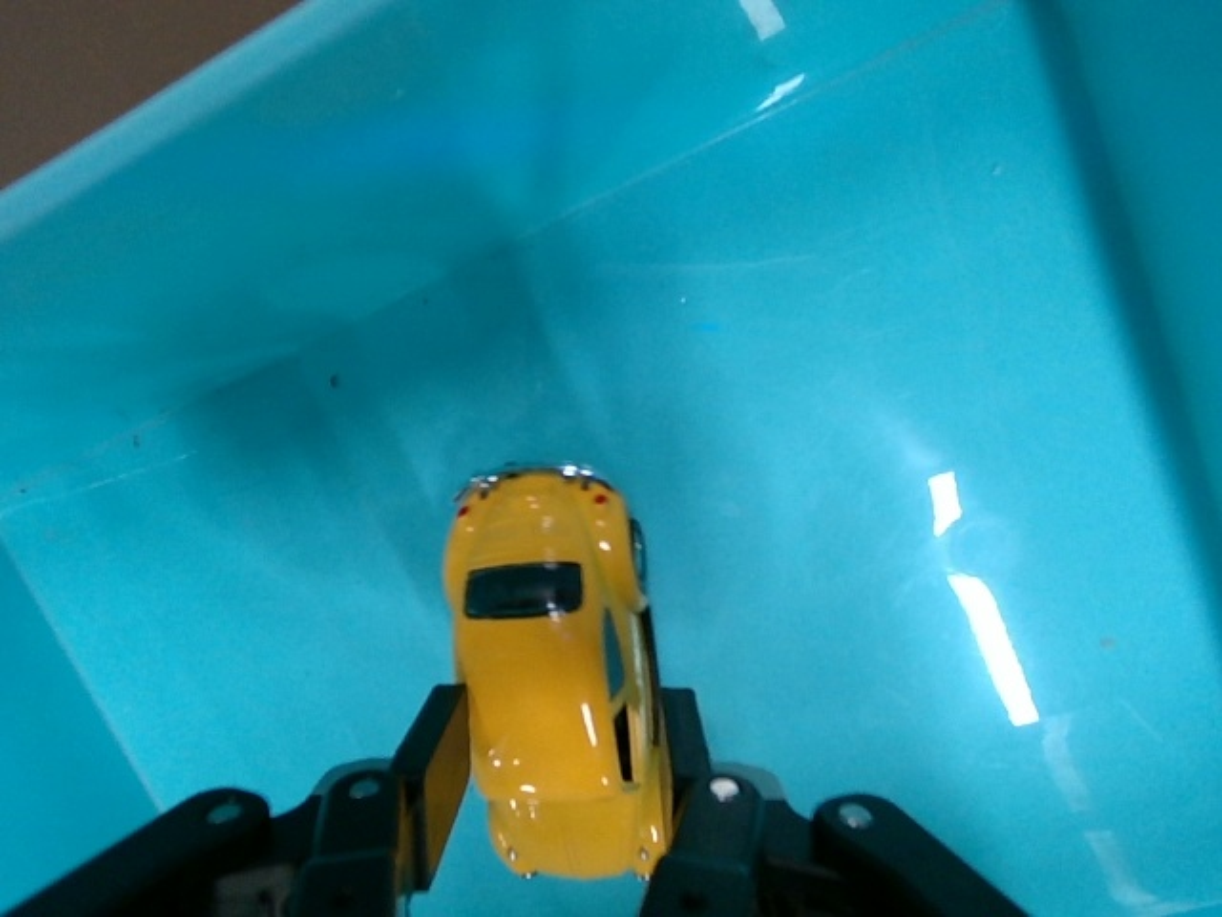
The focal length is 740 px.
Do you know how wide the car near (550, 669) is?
About 0.039 m
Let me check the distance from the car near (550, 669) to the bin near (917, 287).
About 0.115 m
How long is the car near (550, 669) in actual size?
About 0.085 m
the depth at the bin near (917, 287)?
About 0.164 m
